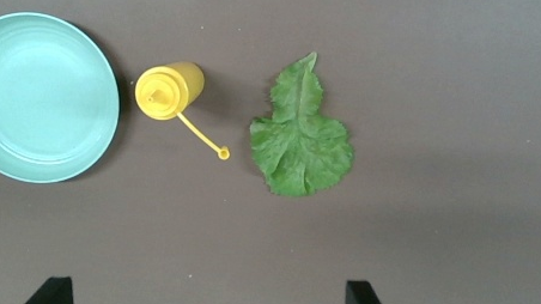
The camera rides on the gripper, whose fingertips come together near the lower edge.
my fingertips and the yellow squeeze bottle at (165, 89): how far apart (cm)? 25.6
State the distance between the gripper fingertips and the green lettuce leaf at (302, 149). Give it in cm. 39.5
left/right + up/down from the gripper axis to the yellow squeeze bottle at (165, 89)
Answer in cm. 5.4 to the left; 6.0 up
